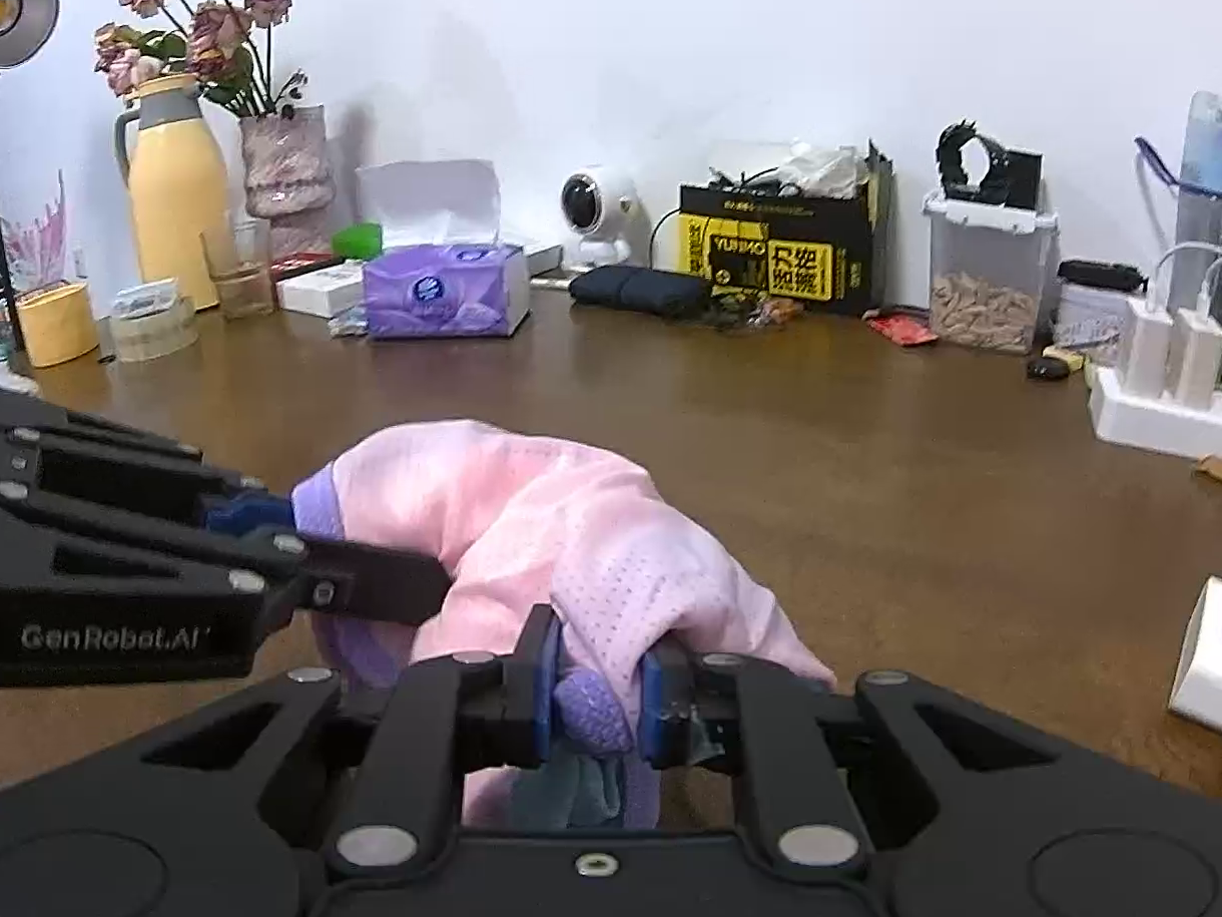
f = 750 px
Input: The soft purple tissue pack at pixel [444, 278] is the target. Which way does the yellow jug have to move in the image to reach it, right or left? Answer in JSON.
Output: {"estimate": "right"}
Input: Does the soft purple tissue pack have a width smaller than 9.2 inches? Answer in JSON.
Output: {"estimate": true}
